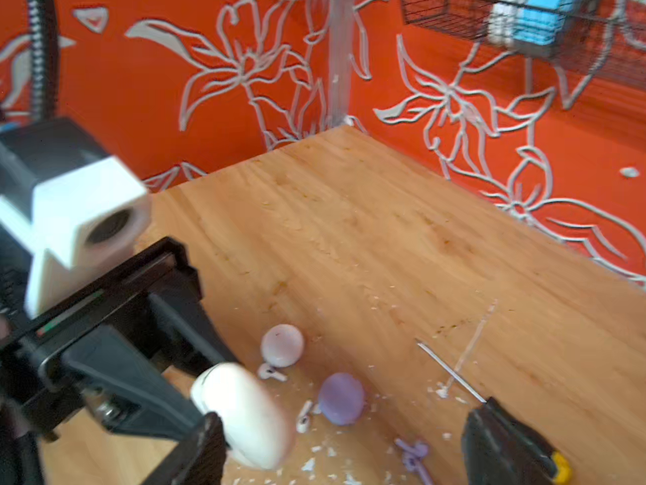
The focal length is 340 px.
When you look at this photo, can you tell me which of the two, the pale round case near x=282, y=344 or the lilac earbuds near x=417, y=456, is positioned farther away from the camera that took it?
The pale round case is further.
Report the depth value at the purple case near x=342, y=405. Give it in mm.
Close to 352 mm.
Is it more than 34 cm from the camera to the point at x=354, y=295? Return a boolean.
true
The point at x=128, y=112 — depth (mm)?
I'd say 604 mm.
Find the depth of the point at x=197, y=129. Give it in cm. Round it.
Estimated at 70 cm.
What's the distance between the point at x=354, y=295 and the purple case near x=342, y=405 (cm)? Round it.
I get 15 cm.
